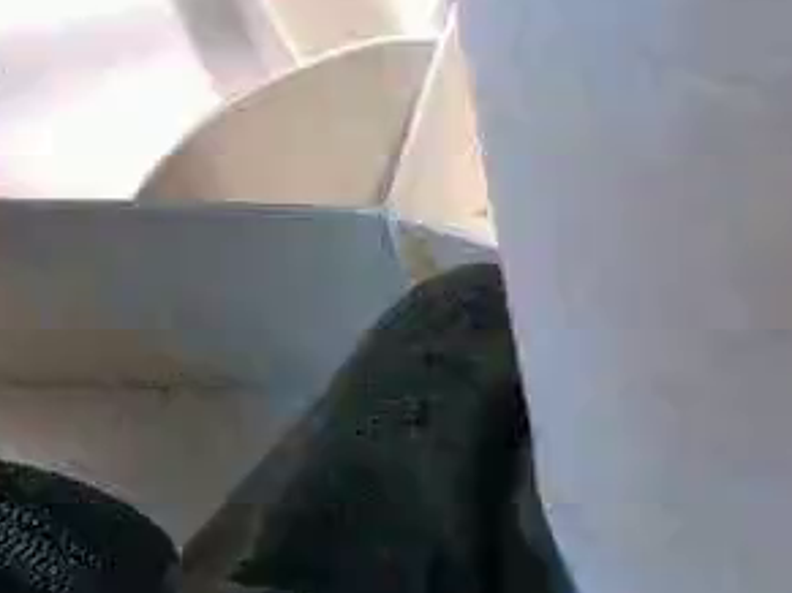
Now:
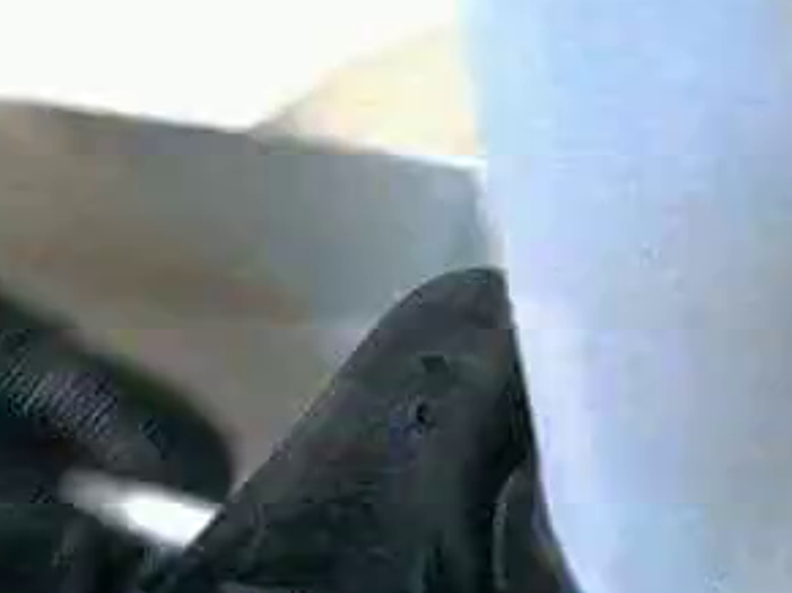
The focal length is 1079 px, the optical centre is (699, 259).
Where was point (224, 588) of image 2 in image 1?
on the gripper
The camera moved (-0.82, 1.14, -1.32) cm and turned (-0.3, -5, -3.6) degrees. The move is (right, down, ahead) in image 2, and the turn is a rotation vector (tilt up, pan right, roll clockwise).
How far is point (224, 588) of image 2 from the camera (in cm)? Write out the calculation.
Same point in image 1: it moves with the camera, so can't triangulate
Depth ≈ 6.4 cm
